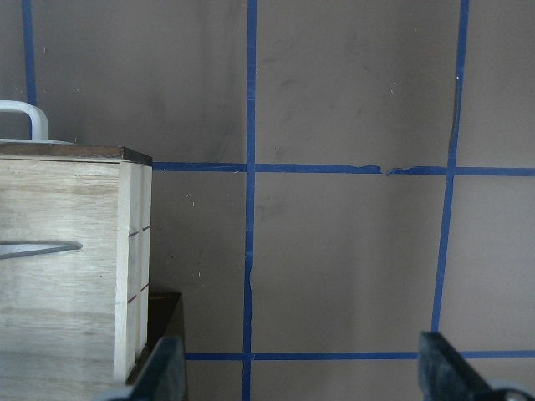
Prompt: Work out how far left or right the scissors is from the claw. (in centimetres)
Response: About 23.9 centimeters left.

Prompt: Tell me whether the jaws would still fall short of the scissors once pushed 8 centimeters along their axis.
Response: yes

